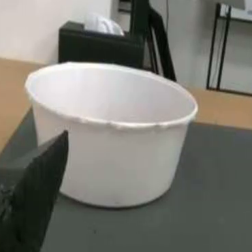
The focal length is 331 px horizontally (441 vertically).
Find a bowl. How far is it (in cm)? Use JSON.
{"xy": [112, 131], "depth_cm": 35.6}
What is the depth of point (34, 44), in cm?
87.2
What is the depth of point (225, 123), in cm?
73.3
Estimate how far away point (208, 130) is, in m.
0.67
